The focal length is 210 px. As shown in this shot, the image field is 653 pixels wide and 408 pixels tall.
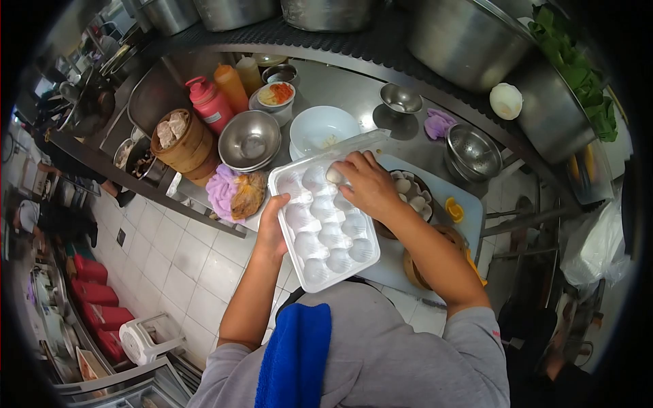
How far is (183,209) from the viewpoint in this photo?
677 millimetres

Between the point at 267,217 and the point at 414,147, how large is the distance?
53.0cm

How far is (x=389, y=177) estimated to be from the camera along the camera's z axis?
1.112ft

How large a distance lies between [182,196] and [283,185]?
31.32 inches

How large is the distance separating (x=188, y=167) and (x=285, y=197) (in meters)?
0.330

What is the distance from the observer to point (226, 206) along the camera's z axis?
530 millimetres

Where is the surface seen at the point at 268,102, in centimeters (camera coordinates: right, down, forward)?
(-14.9, -30.1, 53.9)

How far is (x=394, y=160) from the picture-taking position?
0.580m

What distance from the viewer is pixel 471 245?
0.481 metres

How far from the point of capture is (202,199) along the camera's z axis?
569 millimetres

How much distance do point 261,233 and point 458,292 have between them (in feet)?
1.107

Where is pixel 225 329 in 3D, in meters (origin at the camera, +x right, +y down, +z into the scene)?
(-0.172, 0.224, 0.306)

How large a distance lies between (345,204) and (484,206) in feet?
1.691

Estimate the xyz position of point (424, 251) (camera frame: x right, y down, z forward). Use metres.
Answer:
(0.161, 0.069, 0.289)

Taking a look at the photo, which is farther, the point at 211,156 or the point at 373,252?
the point at 211,156

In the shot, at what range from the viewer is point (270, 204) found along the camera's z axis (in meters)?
0.319

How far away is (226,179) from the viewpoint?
1.766 ft

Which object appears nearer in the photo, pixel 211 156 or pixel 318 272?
pixel 318 272

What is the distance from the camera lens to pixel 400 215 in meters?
0.309

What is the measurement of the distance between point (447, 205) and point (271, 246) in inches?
19.07
